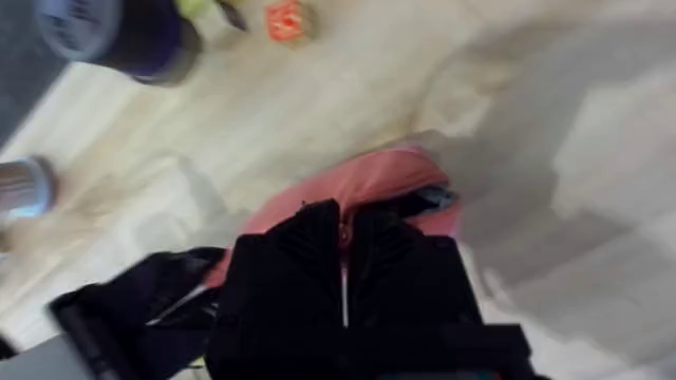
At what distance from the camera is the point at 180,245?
1.446ft

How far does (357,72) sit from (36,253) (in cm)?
52.5

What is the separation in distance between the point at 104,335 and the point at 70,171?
32.0cm

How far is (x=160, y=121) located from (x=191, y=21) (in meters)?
0.118

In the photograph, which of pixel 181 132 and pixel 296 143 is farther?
pixel 181 132

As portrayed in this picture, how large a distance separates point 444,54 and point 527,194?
130 millimetres

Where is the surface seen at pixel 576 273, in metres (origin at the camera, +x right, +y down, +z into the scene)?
(0.179, 0.069, 0.297)

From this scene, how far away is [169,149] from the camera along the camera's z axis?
0.429 meters

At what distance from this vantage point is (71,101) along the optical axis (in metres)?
0.477

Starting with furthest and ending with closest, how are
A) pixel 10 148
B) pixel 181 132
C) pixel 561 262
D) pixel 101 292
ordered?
pixel 10 148 > pixel 181 132 > pixel 561 262 > pixel 101 292

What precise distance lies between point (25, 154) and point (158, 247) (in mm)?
252

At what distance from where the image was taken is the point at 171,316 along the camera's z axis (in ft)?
0.943

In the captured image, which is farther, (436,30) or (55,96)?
(55,96)

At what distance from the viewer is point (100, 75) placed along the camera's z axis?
0.453 m

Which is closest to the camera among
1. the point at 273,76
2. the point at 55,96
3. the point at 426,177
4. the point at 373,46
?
the point at 426,177

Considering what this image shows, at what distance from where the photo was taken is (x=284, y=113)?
0.371 m

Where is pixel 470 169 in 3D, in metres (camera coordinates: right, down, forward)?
(0.104, -0.013, 0.315)

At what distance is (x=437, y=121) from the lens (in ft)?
1.049

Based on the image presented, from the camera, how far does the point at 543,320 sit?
309 millimetres

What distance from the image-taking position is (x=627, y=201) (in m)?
0.279

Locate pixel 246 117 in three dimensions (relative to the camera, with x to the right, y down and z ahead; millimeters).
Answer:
(-96, -67, 387)

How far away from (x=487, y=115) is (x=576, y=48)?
0.245 ft

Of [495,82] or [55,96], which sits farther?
[55,96]
